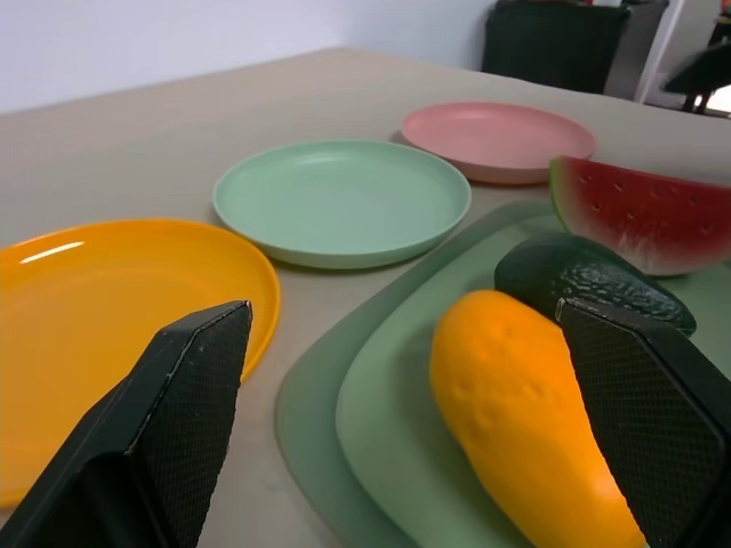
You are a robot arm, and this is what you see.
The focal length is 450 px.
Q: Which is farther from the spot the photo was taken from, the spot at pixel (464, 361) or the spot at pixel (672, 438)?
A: Comparing the spot at pixel (464, 361) with the spot at pixel (672, 438), the object at greater depth is the spot at pixel (464, 361).
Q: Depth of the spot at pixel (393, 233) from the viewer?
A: The distance between the lens and the spot at pixel (393, 233) is 308 mm.
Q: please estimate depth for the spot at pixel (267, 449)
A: The spot at pixel (267, 449) is at a depth of 176 mm.
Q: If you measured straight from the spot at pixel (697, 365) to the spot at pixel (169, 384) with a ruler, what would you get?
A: The straight-line distance between the spot at pixel (697, 365) and the spot at pixel (169, 384) is 78 mm.
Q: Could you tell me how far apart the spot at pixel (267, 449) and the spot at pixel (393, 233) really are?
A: The Euclidean distance from the spot at pixel (267, 449) to the spot at pixel (393, 233) measures 173 mm.
